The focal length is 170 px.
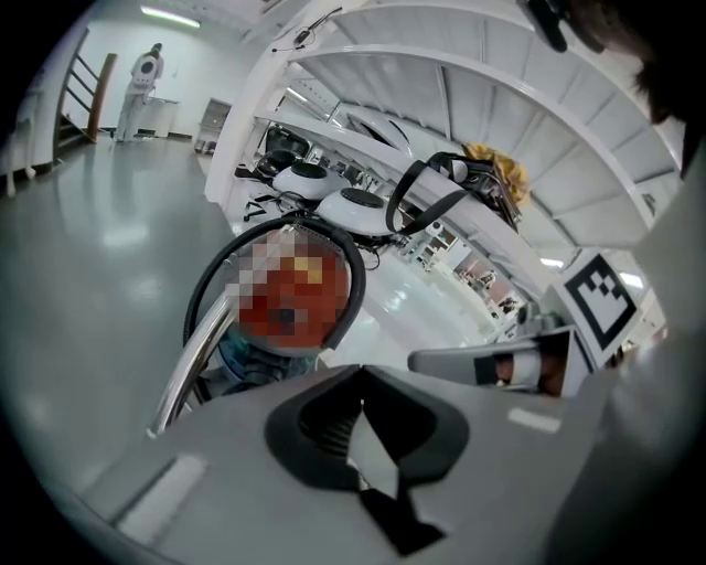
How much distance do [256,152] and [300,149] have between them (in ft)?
1.455

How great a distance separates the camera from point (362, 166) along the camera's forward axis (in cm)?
96.5

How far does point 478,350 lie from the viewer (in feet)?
0.324

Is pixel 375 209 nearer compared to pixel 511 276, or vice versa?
pixel 375 209

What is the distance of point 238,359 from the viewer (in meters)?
0.351

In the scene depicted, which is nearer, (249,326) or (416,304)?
(249,326)

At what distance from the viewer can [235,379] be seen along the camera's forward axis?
346mm

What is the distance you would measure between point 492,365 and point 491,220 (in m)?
0.367

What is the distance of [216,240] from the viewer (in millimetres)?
761

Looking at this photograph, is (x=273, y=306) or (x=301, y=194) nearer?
(x=273, y=306)

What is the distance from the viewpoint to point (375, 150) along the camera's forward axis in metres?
0.400

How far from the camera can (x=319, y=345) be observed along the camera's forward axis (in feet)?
0.957

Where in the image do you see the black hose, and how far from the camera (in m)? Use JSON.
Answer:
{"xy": [354, 276], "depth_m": 0.364}

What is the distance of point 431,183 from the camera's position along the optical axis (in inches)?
13.85

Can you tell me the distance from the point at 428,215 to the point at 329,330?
31.0 centimetres

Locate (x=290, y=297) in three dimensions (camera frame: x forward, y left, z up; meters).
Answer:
(0.260, 0.108, -0.025)

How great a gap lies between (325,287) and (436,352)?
0.754 ft

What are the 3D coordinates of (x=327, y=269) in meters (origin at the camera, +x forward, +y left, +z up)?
(0.316, 0.057, 0.023)

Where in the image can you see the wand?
[194, 359]
